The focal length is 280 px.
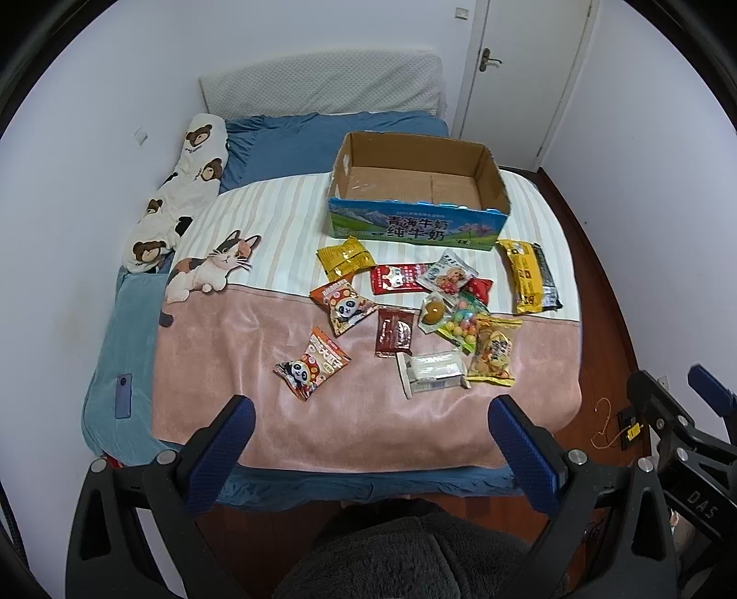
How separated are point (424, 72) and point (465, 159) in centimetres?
129.4

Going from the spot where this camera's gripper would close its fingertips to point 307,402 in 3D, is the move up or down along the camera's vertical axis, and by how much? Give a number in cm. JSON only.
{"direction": "down", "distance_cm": 11.1}

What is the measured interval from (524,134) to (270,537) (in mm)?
2979

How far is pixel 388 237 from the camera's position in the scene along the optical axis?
532 millimetres

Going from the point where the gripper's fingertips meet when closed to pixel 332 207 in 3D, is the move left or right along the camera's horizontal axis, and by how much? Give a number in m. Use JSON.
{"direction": "left", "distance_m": 0.066}

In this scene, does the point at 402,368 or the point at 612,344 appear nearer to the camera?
the point at 402,368

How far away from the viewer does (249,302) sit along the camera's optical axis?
486 millimetres

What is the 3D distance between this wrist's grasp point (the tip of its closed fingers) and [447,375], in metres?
0.341

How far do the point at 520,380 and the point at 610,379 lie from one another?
4.831 feet

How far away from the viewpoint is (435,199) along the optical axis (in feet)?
1.778

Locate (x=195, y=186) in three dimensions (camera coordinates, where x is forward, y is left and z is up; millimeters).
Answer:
(1038, 815, 583)

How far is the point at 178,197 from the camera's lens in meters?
0.999

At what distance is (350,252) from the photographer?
0.520 metres

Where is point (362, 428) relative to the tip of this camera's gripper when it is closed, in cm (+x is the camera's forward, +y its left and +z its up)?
(29.1, 1.4, -14.8)

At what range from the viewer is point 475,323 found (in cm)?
47.3

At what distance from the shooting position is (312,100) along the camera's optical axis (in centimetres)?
133.9

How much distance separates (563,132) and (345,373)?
2.435 meters

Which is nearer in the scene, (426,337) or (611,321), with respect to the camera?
(426,337)

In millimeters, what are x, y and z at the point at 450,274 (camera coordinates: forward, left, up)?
(507, -146, 70)

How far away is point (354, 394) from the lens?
44.1 cm

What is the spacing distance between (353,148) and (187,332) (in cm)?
51.2

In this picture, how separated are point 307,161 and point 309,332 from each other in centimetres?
105.3

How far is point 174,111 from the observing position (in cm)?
97.3

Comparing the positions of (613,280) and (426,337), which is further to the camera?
(613,280)

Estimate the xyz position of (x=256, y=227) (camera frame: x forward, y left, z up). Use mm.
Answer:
(555, 246, 182)
